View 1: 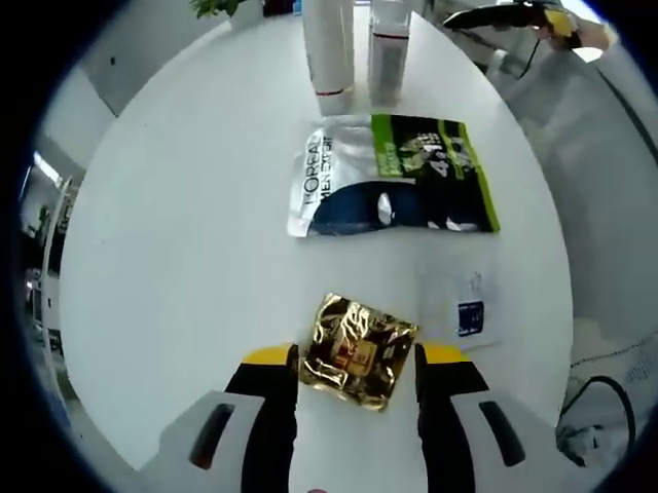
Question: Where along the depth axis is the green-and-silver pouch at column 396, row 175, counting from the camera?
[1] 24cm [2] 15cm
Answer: 2

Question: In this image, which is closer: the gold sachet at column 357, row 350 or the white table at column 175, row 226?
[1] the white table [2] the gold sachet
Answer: 2

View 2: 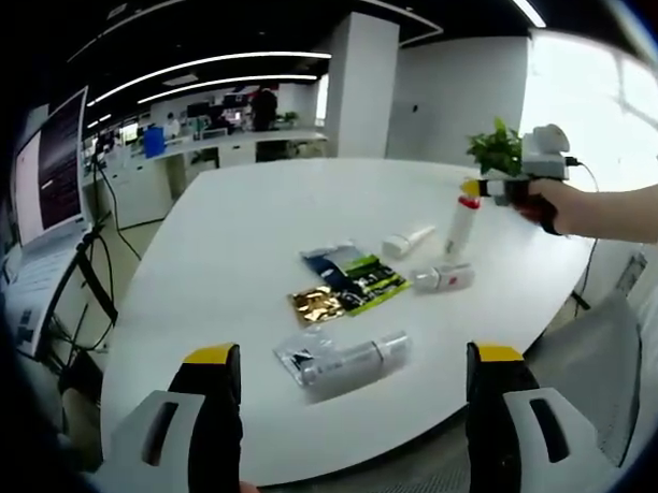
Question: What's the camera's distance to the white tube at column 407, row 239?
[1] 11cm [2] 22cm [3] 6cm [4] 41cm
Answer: 4

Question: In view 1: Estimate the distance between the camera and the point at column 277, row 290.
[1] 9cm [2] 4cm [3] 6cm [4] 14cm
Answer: 4

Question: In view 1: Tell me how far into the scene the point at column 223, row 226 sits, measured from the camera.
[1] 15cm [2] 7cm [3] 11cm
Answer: 1

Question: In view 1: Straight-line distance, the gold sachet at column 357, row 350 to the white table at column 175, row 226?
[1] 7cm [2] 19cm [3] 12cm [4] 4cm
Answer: 2

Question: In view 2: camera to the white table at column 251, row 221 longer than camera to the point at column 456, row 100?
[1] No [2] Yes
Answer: 1

